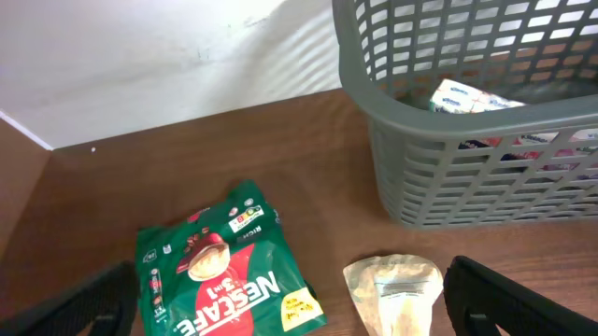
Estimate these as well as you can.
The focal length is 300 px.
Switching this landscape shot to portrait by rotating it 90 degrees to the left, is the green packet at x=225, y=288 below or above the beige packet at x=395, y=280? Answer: below
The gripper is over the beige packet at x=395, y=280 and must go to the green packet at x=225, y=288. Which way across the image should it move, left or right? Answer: left
